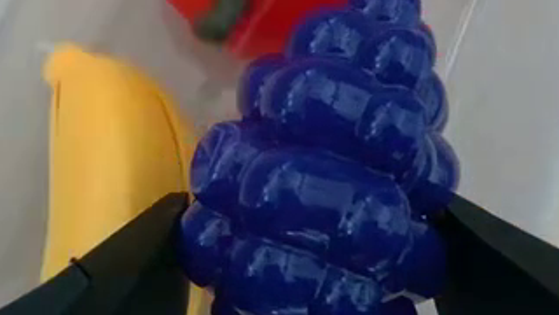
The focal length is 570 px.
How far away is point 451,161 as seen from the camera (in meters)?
0.096

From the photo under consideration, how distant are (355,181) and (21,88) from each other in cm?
10.3

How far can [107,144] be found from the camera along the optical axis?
4.55 inches

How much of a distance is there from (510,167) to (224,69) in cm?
8.5

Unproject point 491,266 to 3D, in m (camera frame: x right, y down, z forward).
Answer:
(0.029, 0.015, 0.081)

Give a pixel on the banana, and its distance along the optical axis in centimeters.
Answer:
[102, 170], 11.4 centimeters

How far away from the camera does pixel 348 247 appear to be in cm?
8.4

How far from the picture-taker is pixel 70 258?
11.4 cm

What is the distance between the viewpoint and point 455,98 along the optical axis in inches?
6.36

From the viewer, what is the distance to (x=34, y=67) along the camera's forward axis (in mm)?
147

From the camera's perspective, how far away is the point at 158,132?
0.396 feet

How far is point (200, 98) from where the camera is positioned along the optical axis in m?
0.152

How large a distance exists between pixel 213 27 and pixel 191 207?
0.039 metres

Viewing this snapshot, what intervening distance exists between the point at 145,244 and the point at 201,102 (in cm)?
7.7

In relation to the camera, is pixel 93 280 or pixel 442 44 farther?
pixel 442 44

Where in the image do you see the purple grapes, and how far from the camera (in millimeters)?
(320, 212), 84 millimeters

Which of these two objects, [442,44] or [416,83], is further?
[442,44]

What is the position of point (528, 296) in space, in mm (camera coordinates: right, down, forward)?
(31, 17, 73)

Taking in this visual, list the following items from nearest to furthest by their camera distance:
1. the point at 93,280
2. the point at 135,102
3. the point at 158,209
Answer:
the point at 93,280 → the point at 158,209 → the point at 135,102
